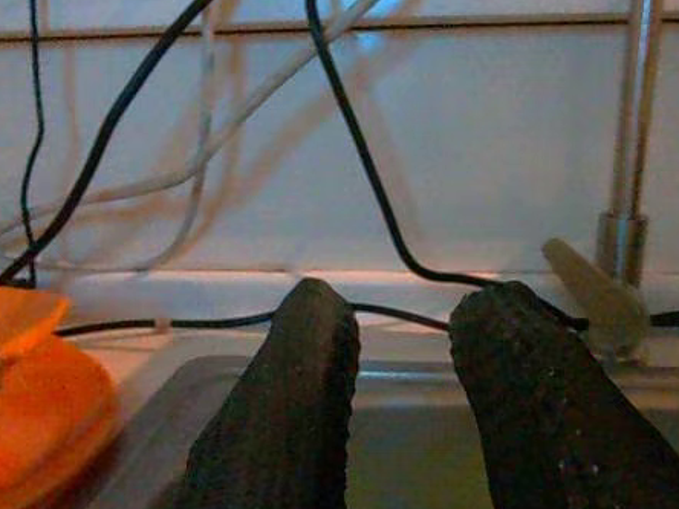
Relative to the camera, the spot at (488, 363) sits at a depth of 8.6 centimeters.
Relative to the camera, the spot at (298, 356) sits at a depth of 8.0 centimeters.
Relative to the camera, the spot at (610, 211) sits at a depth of 34.8 centimeters.
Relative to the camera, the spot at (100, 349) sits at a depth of 40.8 centimeters.
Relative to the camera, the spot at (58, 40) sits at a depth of 39.9 centimeters.
